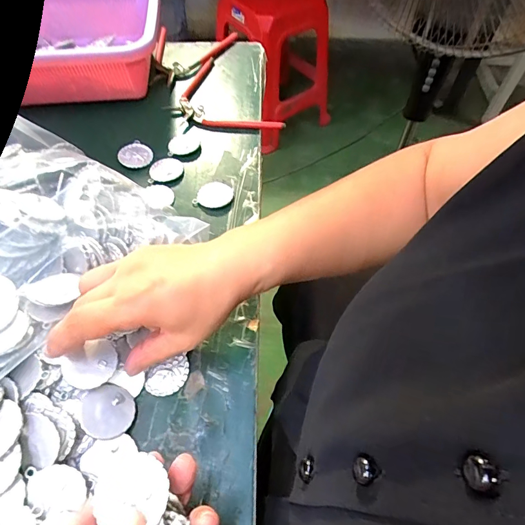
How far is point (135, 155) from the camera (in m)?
0.433
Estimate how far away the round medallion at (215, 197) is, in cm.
40.6
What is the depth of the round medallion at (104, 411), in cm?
27.4
